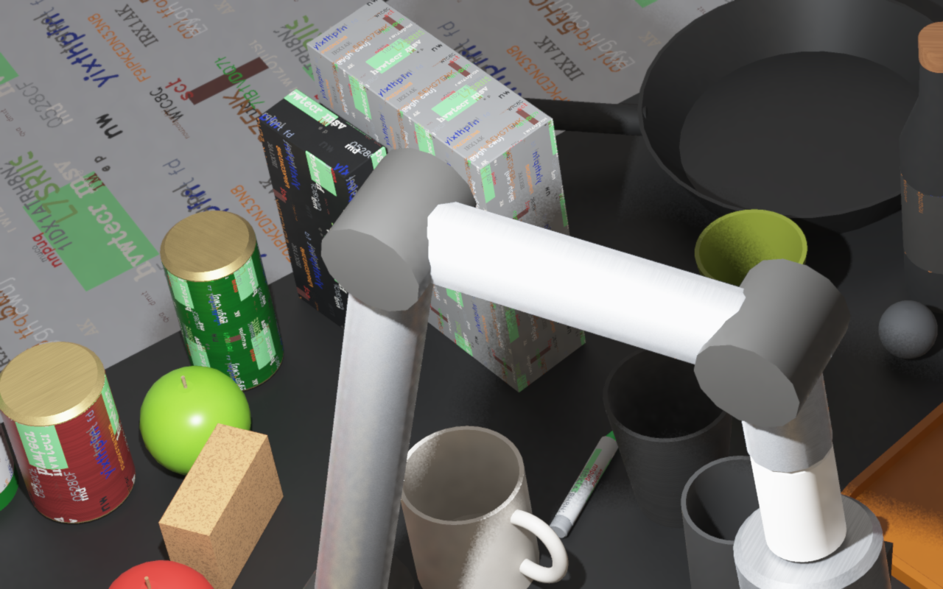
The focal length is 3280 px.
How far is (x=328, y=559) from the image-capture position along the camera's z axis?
195.8 cm

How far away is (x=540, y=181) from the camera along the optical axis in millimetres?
2144

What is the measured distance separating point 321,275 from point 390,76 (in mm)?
186

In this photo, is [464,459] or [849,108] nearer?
[464,459]

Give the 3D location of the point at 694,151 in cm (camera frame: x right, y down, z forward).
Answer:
(16.2, -10.4, 238.6)

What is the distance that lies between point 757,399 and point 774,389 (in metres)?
0.016

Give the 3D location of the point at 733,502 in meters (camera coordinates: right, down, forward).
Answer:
(0.167, 0.133, 2.090)

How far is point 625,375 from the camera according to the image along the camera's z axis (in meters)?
2.127

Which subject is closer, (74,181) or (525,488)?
(525,488)

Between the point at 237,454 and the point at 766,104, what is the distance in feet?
1.676

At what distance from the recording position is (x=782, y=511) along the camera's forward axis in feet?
5.652

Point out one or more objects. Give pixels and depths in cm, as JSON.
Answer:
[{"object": "pan", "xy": [777, 109], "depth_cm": 240.5}, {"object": "can", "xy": [222, 297], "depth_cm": 221.2}]

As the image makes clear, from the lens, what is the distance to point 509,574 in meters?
2.113

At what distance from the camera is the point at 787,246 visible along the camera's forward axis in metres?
2.234

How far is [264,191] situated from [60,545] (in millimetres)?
1451

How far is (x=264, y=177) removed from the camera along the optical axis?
3.649m

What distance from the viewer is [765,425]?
1.672 meters

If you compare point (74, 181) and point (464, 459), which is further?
point (74, 181)
